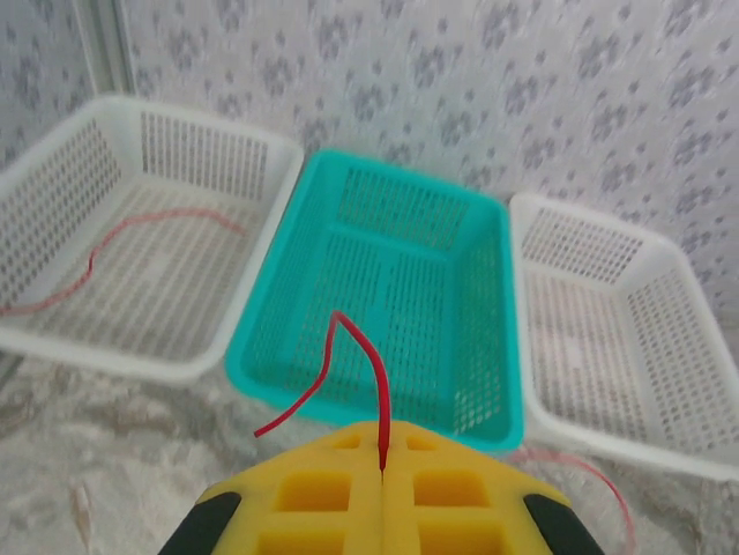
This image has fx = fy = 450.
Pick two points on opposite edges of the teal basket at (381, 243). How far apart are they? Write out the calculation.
True size ~ 26.2 cm
Opposite edges: (261, 269), (515, 322)
Size in pixels = sqrt((515 - 261)**2 + (322 - 269)**2) = 259 px
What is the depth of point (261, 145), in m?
0.575
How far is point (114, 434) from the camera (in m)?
0.409
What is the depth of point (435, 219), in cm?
62.1
